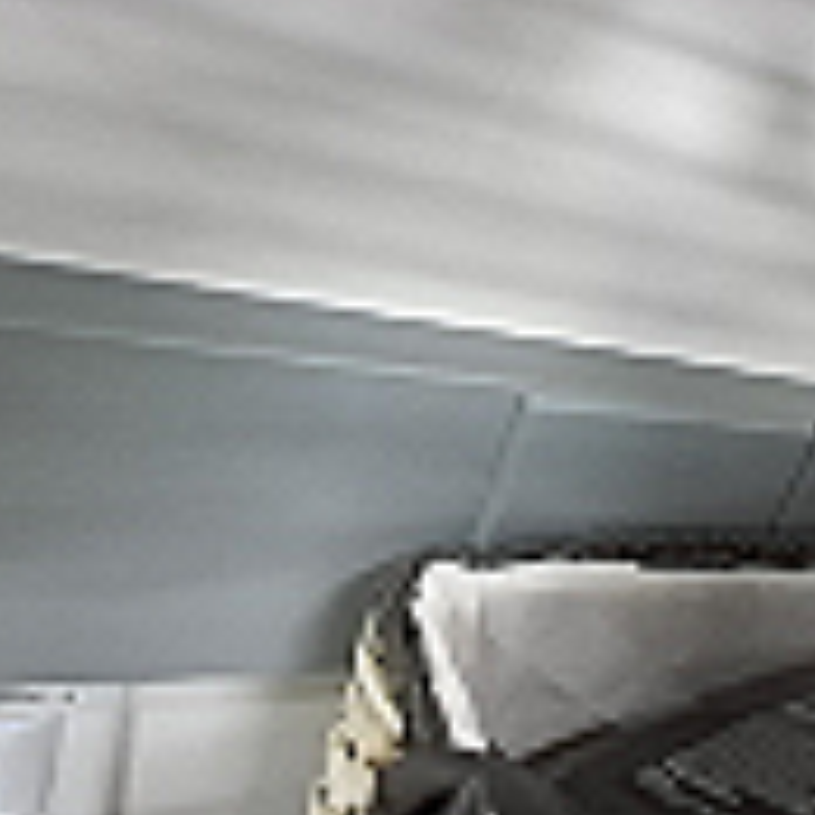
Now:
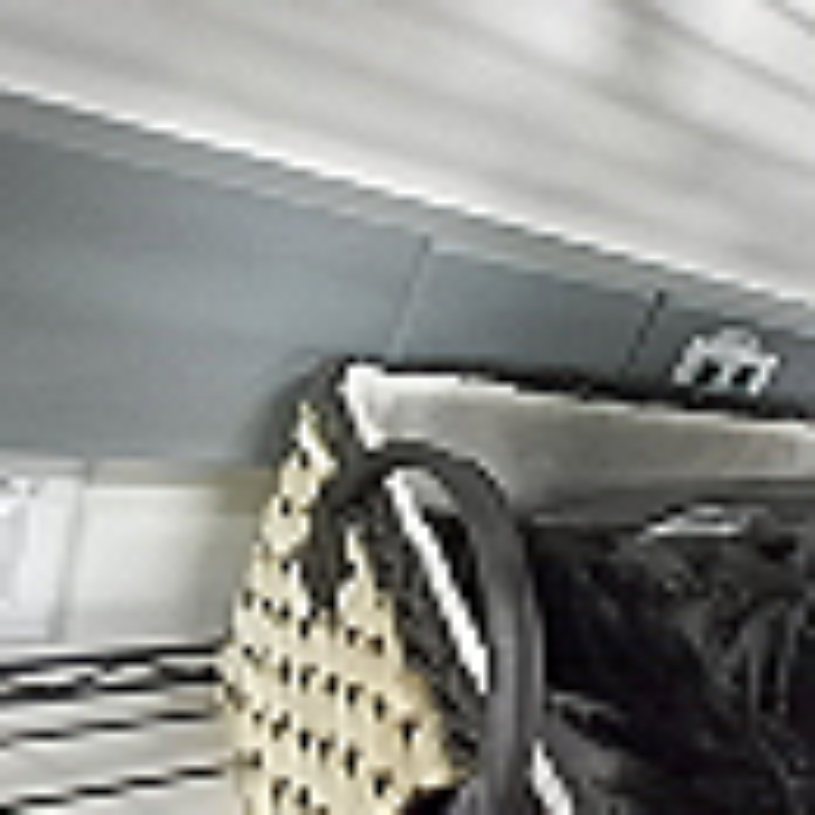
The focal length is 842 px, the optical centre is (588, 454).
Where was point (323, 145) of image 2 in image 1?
[392, 283]
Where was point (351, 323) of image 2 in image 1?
[431, 498]
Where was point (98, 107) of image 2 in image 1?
[112, 265]
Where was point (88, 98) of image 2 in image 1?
[102, 257]
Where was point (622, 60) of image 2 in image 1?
[768, 147]
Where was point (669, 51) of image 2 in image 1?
out of view
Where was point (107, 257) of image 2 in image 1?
[119, 456]
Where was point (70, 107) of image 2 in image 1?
[77, 269]
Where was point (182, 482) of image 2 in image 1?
[244, 673]
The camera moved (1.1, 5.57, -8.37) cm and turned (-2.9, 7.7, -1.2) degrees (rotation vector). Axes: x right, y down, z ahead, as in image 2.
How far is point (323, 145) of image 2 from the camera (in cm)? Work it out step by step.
Same point in image 1: (392, 283)
Lens distortion: small
Corrected for the turn = (392, 283) rotated by (2.9, -7.7, 1.2) degrees = (269, 224)
Disparity in y = 224 − 145 = 79 px
Pixels from centre = 224 − 454 = -230 px
Depth = (focal length × move down − pixels from centre × move ahead) / disparity = (842 × 5.57 − (-230) × (-8.37)) / 79 = (4689.94 − 1925.1) / 79 = 2764.84 / 79 = 35.0 cm
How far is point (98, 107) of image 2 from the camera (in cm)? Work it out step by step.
Same point in image 1: (112, 265)
Lens distortion: small
Corrected for the turn = (112, 265) rotated by (2.9, -7.7, 1.2) degrees = (-54, 187)
Disparity in x = -54 − 98 = -152 px
Pixels from centre = -54 − 588 = -642 px
Depth = (focal length × move right − pixels from centre × move ahead) / disparity = (842 × 1.1 − (-642) × (-8.37)) / (-152) = (926.2 − 5373.54) / (-152) = -4447.34 / (-152) = 29.3 cm
